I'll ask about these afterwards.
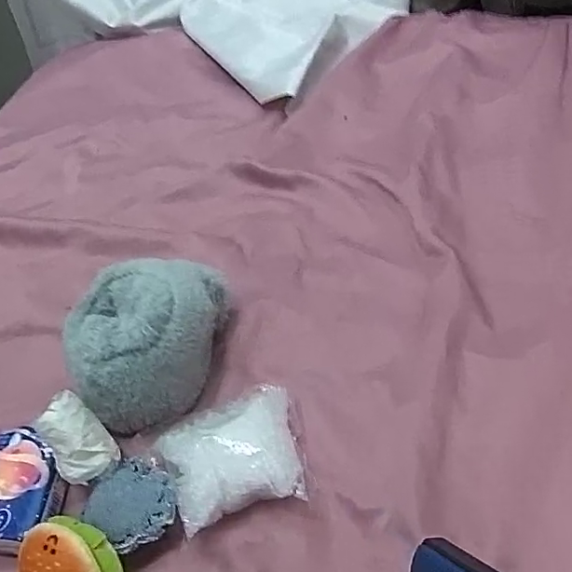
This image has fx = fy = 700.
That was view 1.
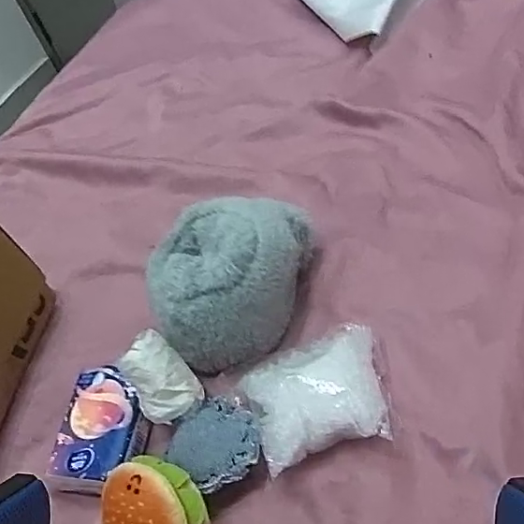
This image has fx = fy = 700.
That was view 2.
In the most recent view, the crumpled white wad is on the left.
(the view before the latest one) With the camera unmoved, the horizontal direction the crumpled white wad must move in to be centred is right.
